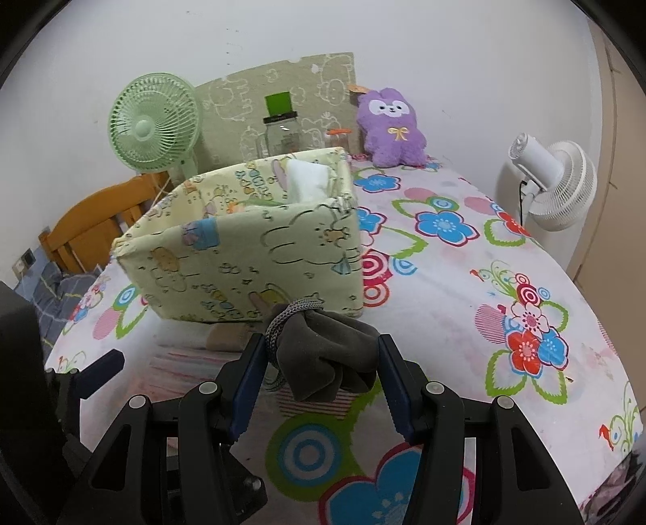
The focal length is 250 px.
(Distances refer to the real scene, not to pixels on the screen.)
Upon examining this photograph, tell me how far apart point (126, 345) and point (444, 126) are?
79.1 cm

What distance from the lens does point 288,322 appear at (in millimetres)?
113

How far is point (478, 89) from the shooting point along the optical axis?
17.02 inches

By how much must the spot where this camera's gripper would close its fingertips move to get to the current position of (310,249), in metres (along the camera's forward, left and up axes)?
(0.018, 0.007, 0.052)

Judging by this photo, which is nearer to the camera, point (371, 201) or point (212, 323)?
point (212, 323)

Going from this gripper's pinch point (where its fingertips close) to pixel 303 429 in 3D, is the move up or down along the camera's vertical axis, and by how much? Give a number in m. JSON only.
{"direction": "down", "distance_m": 0.056}

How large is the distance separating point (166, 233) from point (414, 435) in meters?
0.172

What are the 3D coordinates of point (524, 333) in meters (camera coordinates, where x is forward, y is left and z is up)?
(0.144, -0.160, -0.045)

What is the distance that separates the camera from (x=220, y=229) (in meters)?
0.138

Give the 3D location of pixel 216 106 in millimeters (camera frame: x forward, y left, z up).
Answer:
(487, 269, 435)

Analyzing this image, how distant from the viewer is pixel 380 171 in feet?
1.479

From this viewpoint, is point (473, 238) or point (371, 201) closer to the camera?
point (473, 238)

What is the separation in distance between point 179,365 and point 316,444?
131 millimetres

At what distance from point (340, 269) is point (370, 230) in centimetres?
14.2

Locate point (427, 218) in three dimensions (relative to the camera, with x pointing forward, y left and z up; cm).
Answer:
(28.8, -13.5, 7.3)

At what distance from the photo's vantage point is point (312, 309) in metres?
0.121

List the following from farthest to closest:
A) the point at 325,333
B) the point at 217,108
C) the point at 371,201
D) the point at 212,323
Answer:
the point at 217,108 > the point at 371,201 > the point at 212,323 > the point at 325,333

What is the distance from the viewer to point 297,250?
148 millimetres

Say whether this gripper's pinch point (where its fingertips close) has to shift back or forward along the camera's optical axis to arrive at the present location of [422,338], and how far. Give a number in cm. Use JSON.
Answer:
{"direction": "forward", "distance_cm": 3.7}

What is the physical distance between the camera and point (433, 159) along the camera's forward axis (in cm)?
49.4

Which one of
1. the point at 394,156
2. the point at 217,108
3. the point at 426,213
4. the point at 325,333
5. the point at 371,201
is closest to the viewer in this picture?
the point at 325,333

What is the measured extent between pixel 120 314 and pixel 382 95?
25.84 inches

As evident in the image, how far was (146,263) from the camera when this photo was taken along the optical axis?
0.510 feet

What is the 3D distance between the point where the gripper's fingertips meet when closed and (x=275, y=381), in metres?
0.048

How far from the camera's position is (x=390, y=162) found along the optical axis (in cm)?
45.4

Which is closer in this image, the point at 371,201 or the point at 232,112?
the point at 371,201

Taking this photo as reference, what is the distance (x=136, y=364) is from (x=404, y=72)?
0.751m
